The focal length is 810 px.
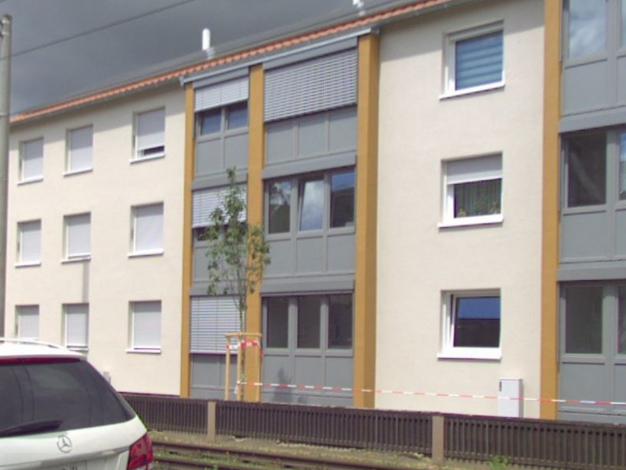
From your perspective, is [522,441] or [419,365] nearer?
[522,441]

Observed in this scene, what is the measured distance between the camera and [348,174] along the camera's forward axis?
20.0 meters

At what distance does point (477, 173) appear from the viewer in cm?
1747

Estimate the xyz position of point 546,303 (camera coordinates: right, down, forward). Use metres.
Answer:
(4.22, 1.26, 15.71)

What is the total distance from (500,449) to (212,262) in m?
11.0

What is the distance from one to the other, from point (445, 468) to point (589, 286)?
19.7 ft

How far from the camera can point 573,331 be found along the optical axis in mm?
16046

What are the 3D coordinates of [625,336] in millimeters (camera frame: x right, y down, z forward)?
(5394, 1773, 15090)

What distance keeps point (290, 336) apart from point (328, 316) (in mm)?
2090

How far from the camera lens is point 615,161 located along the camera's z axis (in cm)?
1708

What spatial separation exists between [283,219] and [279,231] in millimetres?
324

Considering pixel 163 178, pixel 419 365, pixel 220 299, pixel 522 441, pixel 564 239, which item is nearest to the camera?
pixel 522 441

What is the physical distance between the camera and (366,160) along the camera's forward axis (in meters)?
18.1

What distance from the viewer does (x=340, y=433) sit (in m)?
11.9

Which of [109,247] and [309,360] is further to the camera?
[109,247]

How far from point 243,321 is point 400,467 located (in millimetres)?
6626

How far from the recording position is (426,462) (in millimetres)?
11158

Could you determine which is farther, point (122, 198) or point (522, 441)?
point (122, 198)

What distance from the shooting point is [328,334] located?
1827 cm

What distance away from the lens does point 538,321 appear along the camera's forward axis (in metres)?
16.3

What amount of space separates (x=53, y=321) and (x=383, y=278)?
36.9ft

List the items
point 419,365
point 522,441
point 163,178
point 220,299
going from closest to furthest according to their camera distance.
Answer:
point 522,441
point 419,365
point 220,299
point 163,178

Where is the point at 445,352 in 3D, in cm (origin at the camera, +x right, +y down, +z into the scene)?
(272, 240, 1731)
